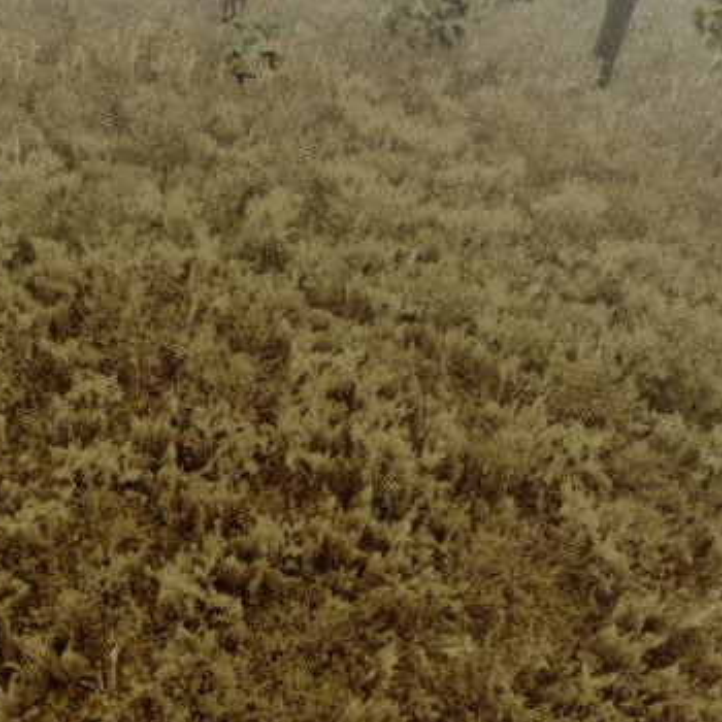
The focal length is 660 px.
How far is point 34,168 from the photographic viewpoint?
6.26 meters

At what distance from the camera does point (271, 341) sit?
529cm

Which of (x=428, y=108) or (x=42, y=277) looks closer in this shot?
(x=42, y=277)

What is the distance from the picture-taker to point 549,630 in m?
4.09

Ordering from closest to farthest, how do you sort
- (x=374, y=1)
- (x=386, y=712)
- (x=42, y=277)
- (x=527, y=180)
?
(x=386, y=712) < (x=42, y=277) < (x=527, y=180) < (x=374, y=1)

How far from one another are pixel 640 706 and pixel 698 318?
310 cm

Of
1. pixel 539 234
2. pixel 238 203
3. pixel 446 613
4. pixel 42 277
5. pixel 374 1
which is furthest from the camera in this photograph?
pixel 374 1

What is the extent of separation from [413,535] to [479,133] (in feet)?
22.7

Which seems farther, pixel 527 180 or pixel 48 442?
pixel 527 180

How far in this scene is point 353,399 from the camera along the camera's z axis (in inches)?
199

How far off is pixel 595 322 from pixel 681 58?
905 centimetres

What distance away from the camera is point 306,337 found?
5.06m

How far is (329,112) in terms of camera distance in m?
9.01

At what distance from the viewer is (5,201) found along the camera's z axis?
558 cm

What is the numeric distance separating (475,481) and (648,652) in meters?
1.36

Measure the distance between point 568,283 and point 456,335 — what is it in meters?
1.65

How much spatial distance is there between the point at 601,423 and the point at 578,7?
12.9 metres

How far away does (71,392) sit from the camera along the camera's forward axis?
414 centimetres

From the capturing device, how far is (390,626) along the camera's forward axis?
12.4 ft

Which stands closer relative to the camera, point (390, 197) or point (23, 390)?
point (23, 390)

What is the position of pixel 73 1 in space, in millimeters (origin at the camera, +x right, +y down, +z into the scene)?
(-4261, -5314, 9193)

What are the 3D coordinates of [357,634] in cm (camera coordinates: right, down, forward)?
(-4, 154, 377)

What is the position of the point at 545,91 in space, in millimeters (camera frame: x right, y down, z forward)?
(2546, -3846, 9897)
